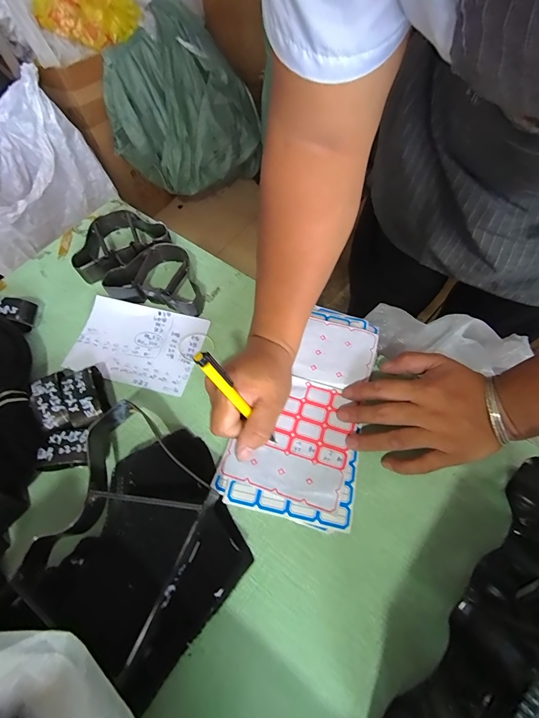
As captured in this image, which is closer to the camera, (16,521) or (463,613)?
(463,613)

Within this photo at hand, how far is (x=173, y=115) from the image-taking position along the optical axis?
1169 millimetres

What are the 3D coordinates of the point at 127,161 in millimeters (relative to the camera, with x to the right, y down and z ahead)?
(-564, -782, 1328)

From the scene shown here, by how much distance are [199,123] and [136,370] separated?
1195 millimetres

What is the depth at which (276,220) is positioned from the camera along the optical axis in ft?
0.971

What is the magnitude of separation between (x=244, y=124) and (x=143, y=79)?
0.375 m

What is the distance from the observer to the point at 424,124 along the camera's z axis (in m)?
0.399

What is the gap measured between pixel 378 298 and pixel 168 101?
110.9 cm

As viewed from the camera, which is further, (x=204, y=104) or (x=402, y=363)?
(x=204, y=104)

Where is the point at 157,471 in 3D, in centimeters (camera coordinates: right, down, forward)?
(-10.5, 10.5, 31.1)

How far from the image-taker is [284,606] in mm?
282

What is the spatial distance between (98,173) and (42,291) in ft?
2.951

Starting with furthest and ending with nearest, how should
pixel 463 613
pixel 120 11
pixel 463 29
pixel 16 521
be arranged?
1. pixel 120 11
2. pixel 16 521
3. pixel 463 613
4. pixel 463 29

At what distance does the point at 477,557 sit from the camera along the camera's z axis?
10.81 inches

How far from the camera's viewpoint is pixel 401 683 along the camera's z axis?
24.3cm

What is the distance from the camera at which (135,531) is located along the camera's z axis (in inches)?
11.54

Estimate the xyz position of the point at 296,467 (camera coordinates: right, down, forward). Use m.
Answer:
(0.027, 0.106, 0.327)

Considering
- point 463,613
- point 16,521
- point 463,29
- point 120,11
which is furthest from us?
point 120,11

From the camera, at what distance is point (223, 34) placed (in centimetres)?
119.2

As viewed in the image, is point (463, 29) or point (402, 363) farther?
point (402, 363)

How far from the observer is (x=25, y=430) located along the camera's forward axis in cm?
33.5

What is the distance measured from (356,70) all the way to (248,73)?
1.349 m

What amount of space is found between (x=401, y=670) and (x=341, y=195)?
14.92 inches
